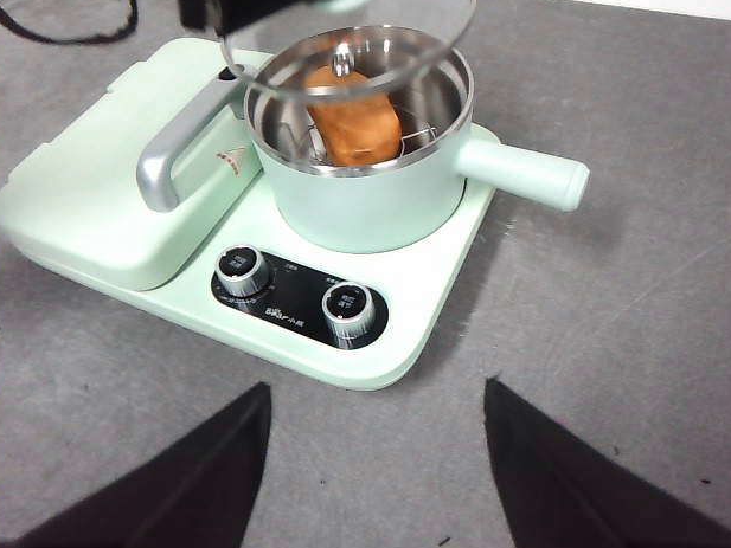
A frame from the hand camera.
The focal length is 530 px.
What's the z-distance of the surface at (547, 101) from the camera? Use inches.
21.7
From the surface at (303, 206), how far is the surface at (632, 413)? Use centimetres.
26.2
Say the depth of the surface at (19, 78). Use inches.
27.2
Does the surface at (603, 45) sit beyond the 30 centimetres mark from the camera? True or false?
True.
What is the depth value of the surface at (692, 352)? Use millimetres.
377
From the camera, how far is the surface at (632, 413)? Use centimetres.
35.7
